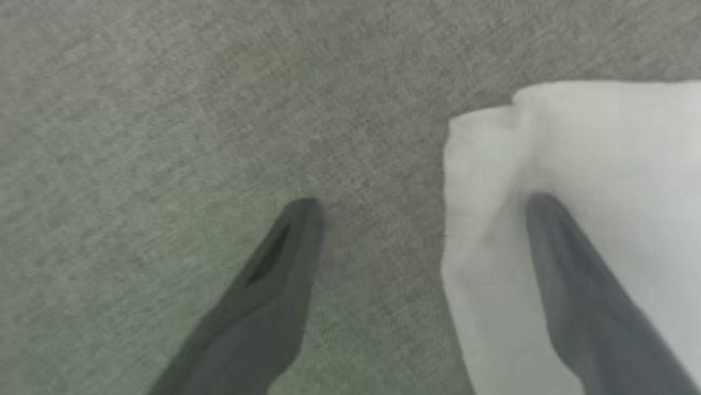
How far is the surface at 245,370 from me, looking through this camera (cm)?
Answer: roughly 7.7 cm
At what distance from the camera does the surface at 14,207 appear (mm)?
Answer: roughly 121 mm
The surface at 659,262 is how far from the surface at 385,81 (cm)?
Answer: roughly 6.7 cm
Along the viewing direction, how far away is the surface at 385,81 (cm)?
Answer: roughly 10.5 cm
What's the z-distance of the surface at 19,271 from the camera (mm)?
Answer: roughly 122 mm
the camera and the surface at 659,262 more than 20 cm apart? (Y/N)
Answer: N
